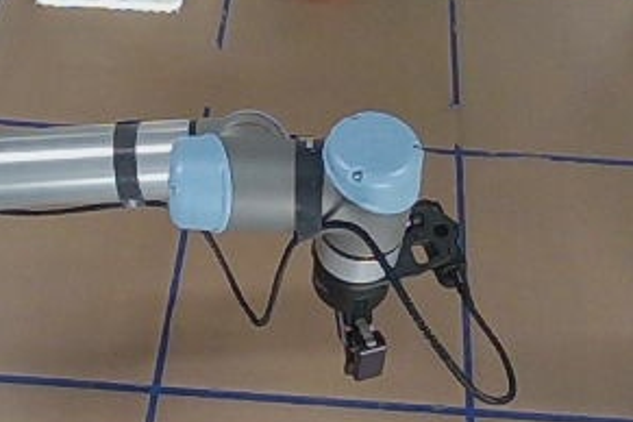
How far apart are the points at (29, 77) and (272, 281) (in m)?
0.56
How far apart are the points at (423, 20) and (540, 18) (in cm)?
20.6
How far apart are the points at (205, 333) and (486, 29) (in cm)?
71.9
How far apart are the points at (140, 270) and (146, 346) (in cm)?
11.3
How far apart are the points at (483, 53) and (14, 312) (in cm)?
84.3
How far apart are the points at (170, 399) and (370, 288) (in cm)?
41.9
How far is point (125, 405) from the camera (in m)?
1.01
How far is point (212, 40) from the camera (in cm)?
137.3
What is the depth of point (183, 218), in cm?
61.5
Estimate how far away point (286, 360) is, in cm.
104.9
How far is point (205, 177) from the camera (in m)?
0.60
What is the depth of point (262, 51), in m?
1.36
